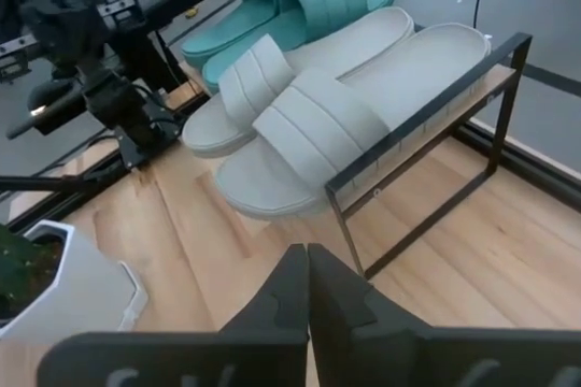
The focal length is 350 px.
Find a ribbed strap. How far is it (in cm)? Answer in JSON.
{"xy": [316, 124], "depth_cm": 26.2}
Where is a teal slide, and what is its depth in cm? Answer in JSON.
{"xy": [305, 19], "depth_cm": 43.0}
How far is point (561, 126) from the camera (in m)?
1.330
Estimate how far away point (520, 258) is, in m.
0.345
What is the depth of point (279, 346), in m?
0.035
